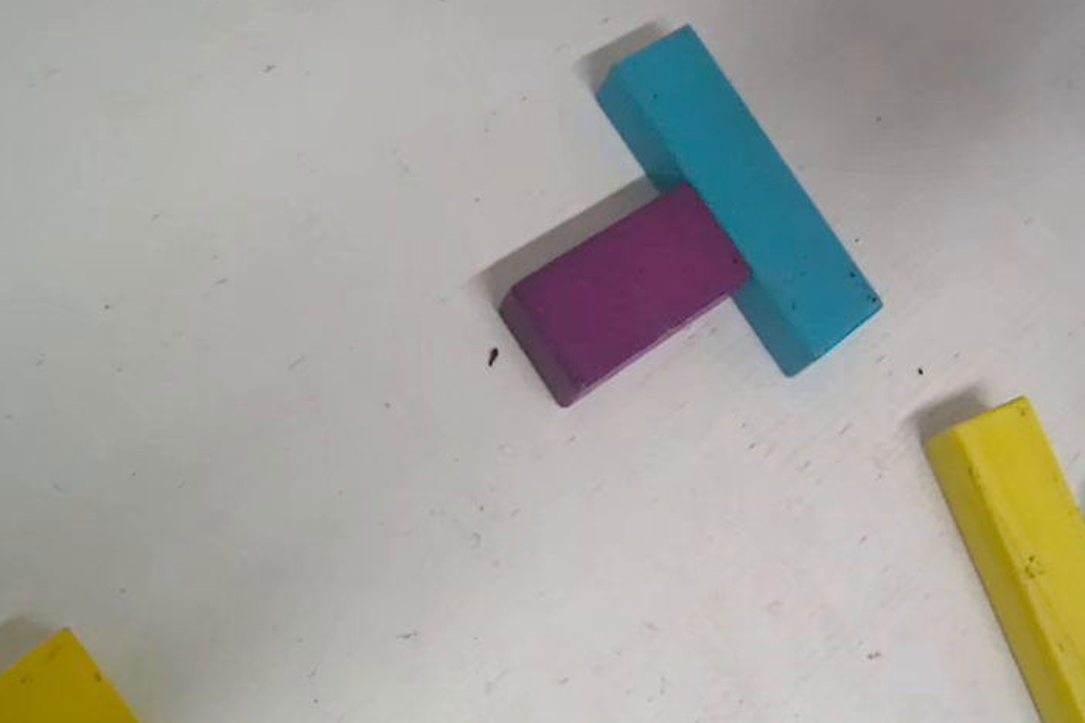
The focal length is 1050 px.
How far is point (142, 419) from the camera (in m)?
0.224
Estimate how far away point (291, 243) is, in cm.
24.6
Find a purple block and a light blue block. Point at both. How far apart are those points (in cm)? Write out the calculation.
Purple block: at (652, 271), depth ~ 26.0 cm
Light blue block: at (694, 136), depth ~ 27.5 cm
Difference across the image ~ 3.8 cm
Depth difference = 27.5 - 26.0 = 1.5 cm
Straight-line distance = sqrt(difference across the image**2 + depth difference**2) = sqrt(3.8**2 + 1.5**2) = 4.1 cm
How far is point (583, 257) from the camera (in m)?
0.254
